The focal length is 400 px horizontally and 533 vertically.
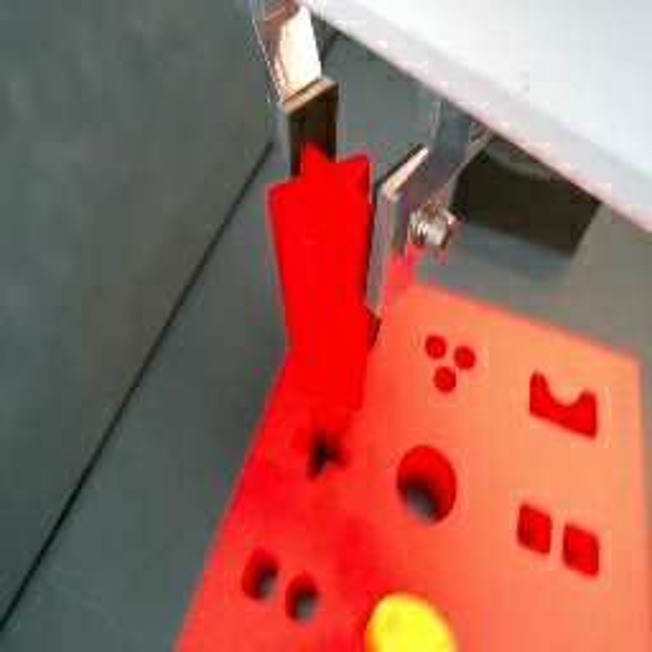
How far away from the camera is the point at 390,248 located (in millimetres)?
120

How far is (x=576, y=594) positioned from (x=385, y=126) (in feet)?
1.282

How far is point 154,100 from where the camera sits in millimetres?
363

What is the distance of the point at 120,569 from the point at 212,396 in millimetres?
111

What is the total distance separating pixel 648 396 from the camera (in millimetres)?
312

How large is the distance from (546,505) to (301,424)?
15.0 centimetres

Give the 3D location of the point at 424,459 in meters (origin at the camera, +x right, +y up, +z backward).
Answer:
(0.069, -0.064, -0.258)

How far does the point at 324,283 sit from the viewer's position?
13.8 cm

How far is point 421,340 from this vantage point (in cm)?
28.3

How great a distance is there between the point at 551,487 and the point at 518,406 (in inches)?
1.63

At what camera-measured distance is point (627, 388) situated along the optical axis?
261 mm

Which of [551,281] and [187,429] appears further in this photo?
[551,281]

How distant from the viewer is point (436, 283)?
14.46 inches

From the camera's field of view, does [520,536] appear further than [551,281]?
No

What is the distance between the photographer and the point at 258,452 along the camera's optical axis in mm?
252

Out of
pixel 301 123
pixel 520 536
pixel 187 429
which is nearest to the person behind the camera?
pixel 301 123

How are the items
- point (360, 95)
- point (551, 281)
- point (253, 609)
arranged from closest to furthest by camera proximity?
1. point (253, 609)
2. point (551, 281)
3. point (360, 95)

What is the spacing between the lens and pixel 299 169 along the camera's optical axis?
143mm

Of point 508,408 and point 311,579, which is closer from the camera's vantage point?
point 311,579

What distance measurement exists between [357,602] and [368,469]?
0.183 feet

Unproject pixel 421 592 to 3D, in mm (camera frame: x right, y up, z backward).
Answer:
(56, -107, -214)

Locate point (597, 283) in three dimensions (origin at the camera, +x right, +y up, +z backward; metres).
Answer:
(0.254, 0.031, -0.360)

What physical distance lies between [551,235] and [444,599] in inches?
11.12
